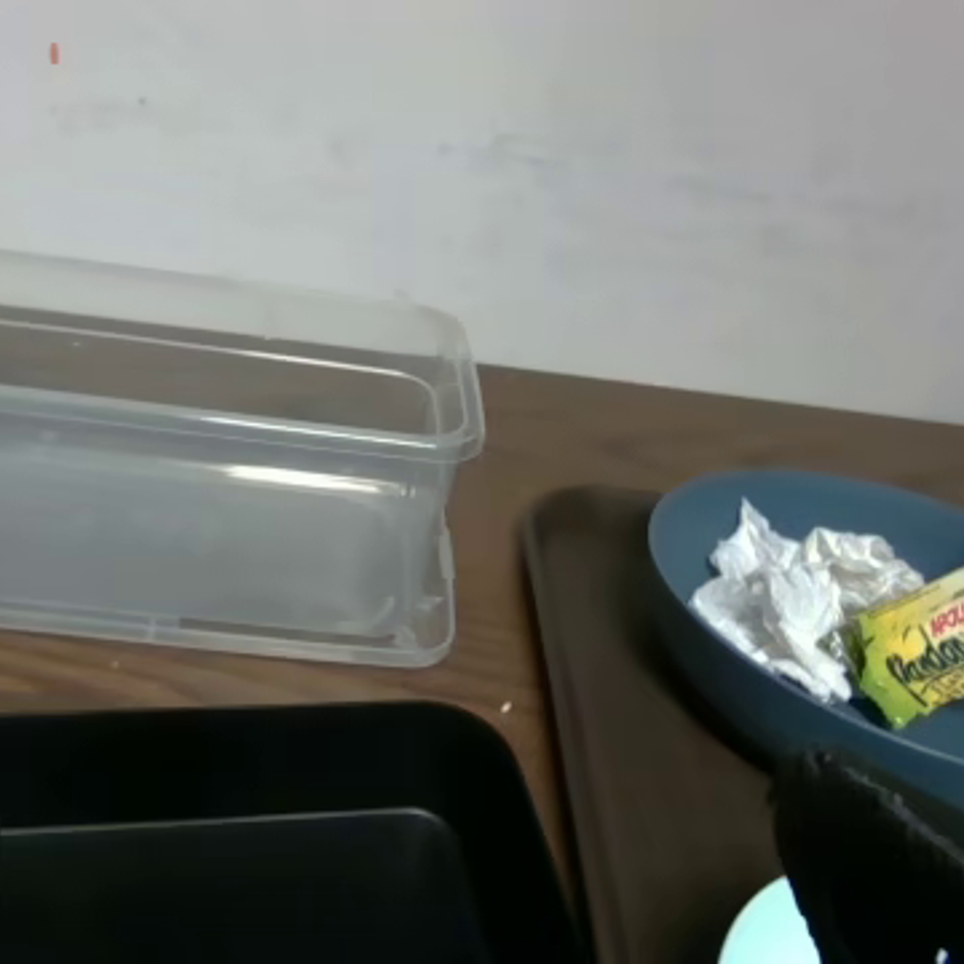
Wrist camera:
Q1. Which way does the brown tray at (668,788) travel if it's shoved inward, toward the photo's middle, right or left?
A1. left

Q2. Suppose the brown tray at (668,788) and a cup placed at the exact middle of the image trade positions. Which way does the brown tray at (668,788) travel, right or left?
A2. left

